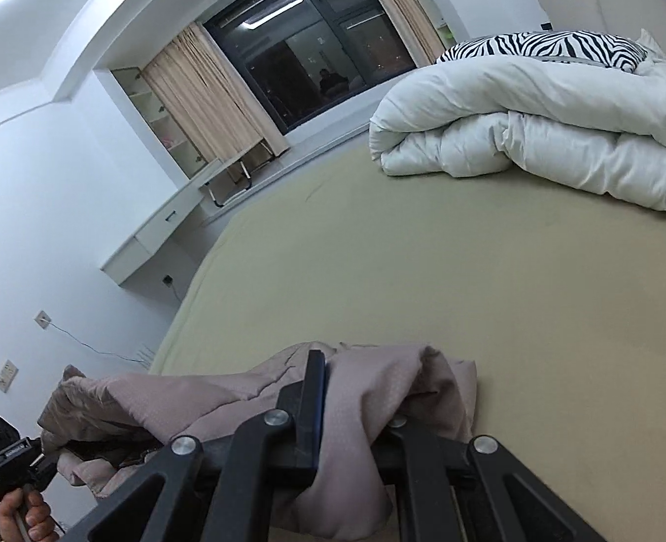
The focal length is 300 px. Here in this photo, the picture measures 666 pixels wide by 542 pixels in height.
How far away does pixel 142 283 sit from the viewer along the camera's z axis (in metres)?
1.83

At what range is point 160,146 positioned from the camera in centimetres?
195.6

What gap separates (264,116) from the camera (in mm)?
2381

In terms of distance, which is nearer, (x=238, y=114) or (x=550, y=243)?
(x=550, y=243)

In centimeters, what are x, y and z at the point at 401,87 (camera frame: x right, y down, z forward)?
(16.5, -44.4, 62.4)

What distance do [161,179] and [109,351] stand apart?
4.235 feet

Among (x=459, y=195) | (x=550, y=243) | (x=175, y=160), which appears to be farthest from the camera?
(x=175, y=160)

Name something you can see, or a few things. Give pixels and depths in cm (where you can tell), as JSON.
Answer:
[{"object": "folded white quilt", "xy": [553, 137], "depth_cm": 36.7}, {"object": "window", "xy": [301, 53]}]

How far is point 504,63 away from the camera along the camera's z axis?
0.37m

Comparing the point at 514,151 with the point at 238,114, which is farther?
the point at 238,114

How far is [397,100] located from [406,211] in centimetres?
28.5

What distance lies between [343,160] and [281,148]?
5.113ft

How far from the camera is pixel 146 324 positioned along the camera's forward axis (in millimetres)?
1749

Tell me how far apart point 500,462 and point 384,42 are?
298.2cm

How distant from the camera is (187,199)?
193.9cm

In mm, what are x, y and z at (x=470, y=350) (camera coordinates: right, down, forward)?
(159, 91, 317)

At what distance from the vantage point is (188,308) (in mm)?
893

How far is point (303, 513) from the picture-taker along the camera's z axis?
6.6 centimetres
